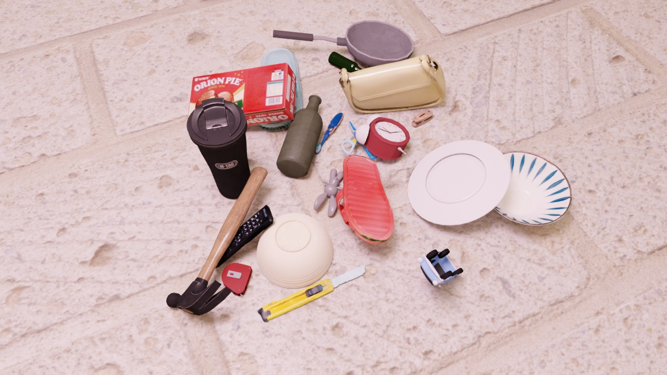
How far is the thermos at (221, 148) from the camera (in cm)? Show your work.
Opposite edges: (201, 102), (246, 184)
Actual size parallel to the image plane ≈ 18.1 cm
Size in the image = √((246 − 201)² + (184 − 102)²) = 94 px
Focal length ≈ 480 px
Depth = focal length × actual size / size in the image = 480 × 18.1 / 94 = 92.4 cm
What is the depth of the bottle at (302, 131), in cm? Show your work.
Opposite edges: (318, 95), (288, 176)
Actual size parallel to the image plane ≈ 19.2 cm
Size in the image = √((318 − 288)² + (176 − 95)²) = 86 px
Depth = focal length × actual size / size in the image = 480 × 19.2 / 86 = 107.2 cm
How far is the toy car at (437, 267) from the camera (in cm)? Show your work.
Opposite edges: (430, 251), (450, 280)
Actual size parallel to the image plane ≈ 6.3 cm
Size in the image = √((450 − 430)² + (280 − 251)²) = 35 px
Depth = focal length × actual size / size in the image = 480 × 6.3 / 35 = 86.4 cm
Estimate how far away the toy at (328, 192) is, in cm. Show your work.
Opposite edges: (342, 172), (327, 214)
Actual size parallel to the image plane ≈ 9.4 cm
Size in the image = √((342 − 327)² + (214 − 172)²) = 45 px
Depth = focal length × actual size / size in the image = 480 × 9.4 / 45 = 100.3 cm
